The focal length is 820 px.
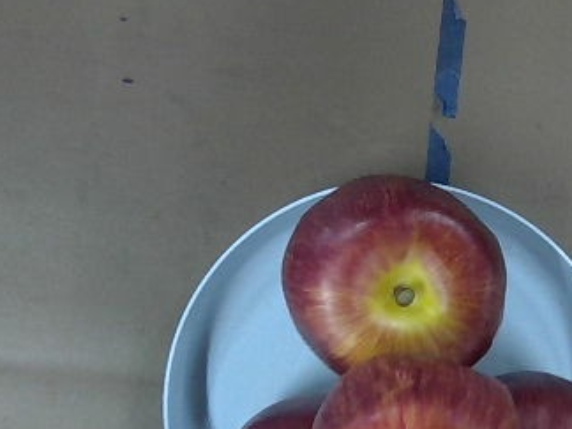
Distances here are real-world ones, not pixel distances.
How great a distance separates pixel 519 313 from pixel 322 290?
102mm

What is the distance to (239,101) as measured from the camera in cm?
33.7

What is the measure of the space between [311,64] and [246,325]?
4.26 inches

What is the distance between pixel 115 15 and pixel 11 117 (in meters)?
0.06

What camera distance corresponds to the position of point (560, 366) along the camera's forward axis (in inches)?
12.77

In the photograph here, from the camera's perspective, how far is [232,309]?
1.092 ft

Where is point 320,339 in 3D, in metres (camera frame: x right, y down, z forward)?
(0.011, 0.042, 0.271)

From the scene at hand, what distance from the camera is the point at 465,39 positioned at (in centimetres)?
32.9

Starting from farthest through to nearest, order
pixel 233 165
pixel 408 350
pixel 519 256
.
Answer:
1. pixel 233 165
2. pixel 519 256
3. pixel 408 350

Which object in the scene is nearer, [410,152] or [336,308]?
[336,308]

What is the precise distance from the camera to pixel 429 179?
33.1 centimetres

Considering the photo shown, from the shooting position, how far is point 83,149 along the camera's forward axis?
0.34 meters

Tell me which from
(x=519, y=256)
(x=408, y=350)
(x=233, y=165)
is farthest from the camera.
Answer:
(x=233, y=165)

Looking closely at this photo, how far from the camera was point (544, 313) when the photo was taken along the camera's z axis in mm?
322

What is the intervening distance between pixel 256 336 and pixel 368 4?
140 mm

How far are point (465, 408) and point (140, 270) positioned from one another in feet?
0.57

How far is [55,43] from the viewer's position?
342mm

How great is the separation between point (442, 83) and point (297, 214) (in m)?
0.08

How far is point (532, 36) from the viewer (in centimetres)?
32.7

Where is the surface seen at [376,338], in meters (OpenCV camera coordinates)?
(0.029, 0.040, 0.263)

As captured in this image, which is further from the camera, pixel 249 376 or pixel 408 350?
pixel 249 376

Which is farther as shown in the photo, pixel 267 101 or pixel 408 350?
pixel 267 101

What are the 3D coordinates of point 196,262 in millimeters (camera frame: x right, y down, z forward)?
(-36, 20, 340)
